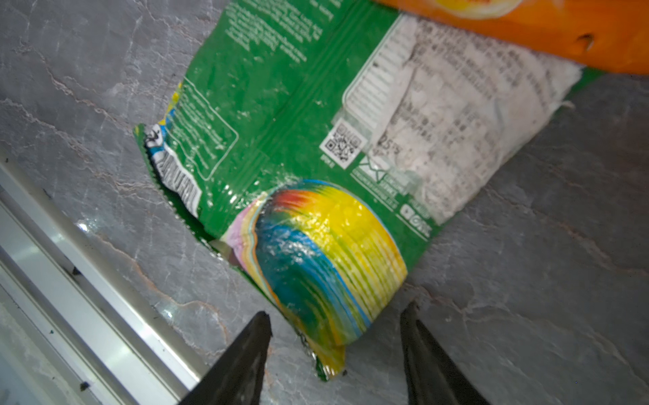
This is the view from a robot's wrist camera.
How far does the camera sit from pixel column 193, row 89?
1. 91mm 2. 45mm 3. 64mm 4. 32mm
1. 91mm
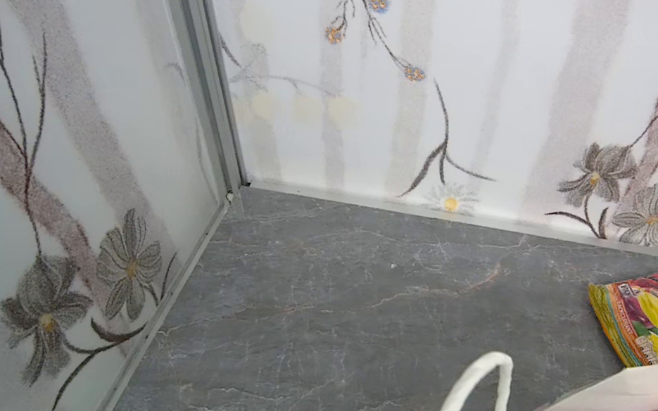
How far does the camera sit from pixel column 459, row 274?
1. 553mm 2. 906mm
1. 553mm
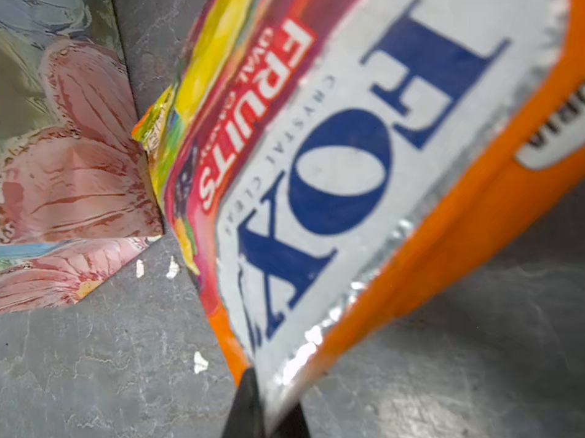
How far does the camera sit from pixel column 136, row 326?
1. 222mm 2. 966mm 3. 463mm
1. 222mm
